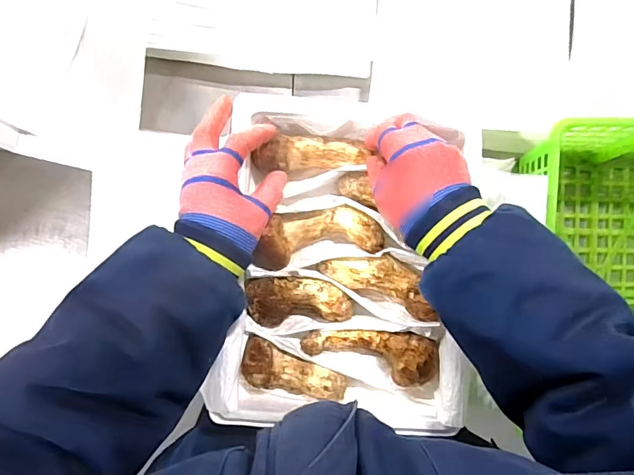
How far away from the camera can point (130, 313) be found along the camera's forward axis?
0.28 meters

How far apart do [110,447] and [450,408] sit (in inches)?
10.38

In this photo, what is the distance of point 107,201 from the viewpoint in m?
0.46

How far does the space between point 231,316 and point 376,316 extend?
5.39 inches

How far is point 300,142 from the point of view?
0.38 metres

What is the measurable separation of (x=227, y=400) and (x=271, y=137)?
0.24 metres

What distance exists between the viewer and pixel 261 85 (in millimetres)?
466

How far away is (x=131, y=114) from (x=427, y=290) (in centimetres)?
35.2

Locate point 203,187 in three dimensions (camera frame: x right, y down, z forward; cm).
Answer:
(-8.8, -3.9, 33.0)

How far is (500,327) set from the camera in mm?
267

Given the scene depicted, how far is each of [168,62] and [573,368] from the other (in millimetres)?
456

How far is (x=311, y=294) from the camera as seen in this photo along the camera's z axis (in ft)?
1.26

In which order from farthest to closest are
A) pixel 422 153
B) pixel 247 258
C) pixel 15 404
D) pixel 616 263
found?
pixel 616 263, pixel 247 258, pixel 422 153, pixel 15 404

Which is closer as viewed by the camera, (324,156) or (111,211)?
(324,156)

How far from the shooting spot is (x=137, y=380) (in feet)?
0.90

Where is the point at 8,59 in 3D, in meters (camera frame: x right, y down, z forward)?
(-0.287, -0.166, 0.410)

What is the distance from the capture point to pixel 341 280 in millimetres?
386

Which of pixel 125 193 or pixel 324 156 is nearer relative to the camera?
pixel 324 156

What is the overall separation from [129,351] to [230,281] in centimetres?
8.0

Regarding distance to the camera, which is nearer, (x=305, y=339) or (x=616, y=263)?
(x=305, y=339)

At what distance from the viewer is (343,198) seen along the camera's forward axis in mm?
387

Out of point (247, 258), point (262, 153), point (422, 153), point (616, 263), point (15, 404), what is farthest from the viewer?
point (616, 263)

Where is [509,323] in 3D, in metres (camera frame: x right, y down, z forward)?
(0.127, 0.057, 0.263)
